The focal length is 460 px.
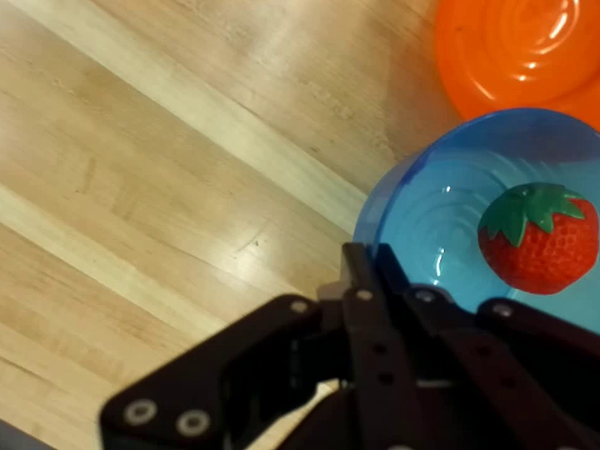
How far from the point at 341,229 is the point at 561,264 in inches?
5.26

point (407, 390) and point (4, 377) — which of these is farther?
point (4, 377)

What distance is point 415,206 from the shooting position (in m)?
0.206

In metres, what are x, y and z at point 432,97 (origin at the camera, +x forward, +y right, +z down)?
(0.255, 0.073, -0.070)

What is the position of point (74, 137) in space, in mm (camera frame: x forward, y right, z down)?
(281, -140, -54)

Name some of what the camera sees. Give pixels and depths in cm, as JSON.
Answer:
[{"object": "red toy strawberry", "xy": [544, 244], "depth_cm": 18.3}, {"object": "translucent blue bowl", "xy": [444, 188], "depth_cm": 20.6}, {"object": "orange bowl", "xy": [537, 82], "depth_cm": 24.4}]

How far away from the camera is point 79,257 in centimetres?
31.8

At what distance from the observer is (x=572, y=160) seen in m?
0.183

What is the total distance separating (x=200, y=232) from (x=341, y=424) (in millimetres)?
232

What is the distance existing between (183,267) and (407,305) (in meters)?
0.219

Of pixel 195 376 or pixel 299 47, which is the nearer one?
pixel 195 376

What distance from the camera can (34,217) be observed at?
30.7 centimetres

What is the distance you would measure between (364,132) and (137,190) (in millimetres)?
148

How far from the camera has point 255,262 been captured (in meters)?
0.308

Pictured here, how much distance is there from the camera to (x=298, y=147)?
27.1cm

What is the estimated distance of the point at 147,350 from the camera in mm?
349

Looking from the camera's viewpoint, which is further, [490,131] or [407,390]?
[490,131]

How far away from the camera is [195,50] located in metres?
0.253
